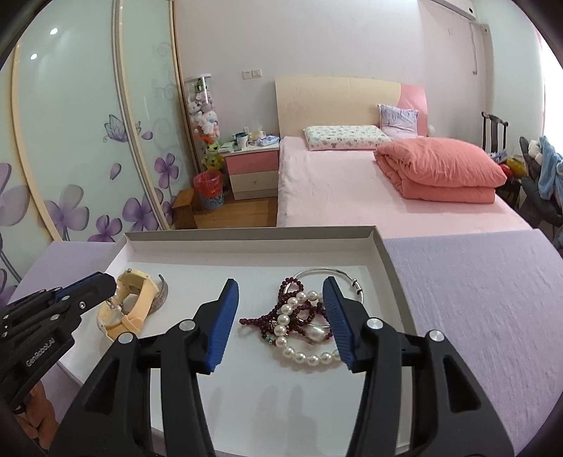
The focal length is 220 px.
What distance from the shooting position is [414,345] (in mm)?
65

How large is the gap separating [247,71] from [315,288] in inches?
79.30

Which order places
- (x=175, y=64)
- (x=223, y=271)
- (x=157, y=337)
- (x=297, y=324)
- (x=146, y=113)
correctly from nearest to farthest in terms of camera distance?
1. (x=157, y=337)
2. (x=297, y=324)
3. (x=223, y=271)
4. (x=146, y=113)
5. (x=175, y=64)

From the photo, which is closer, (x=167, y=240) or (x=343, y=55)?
(x=167, y=240)

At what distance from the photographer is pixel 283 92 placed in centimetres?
161.3

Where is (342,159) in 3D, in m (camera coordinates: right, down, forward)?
(0.402, -0.454, 1.334)

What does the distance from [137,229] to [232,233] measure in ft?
4.199

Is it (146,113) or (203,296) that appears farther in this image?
(146,113)

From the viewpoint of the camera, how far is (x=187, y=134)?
1.801 meters

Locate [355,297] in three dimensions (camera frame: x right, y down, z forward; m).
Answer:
(0.067, 0.063, 0.180)

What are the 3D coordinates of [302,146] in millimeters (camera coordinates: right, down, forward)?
(161, -630, 1590)

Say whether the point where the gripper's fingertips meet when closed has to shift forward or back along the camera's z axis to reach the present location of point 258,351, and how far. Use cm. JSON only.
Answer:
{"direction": "forward", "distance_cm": 2.0}

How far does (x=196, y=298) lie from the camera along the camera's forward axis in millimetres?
196

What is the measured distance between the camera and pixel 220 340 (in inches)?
3.06

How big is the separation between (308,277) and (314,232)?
0.048m

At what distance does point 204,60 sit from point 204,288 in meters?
2.121

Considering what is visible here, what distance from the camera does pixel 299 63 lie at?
1.497 metres

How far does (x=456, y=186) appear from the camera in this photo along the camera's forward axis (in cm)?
76.4

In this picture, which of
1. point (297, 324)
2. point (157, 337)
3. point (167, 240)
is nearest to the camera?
point (157, 337)

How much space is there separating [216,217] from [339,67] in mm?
1715

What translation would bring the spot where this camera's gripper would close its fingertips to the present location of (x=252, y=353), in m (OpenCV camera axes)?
(-0.023, 0.061, 0.019)

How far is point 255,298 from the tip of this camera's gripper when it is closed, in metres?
0.074

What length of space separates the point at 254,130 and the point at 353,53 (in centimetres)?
120.8

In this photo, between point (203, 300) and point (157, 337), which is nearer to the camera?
point (157, 337)

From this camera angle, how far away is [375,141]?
140.6cm

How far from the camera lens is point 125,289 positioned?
181 millimetres

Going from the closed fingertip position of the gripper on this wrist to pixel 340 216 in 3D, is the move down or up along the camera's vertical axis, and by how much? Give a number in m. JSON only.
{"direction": "up", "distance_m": 0.085}
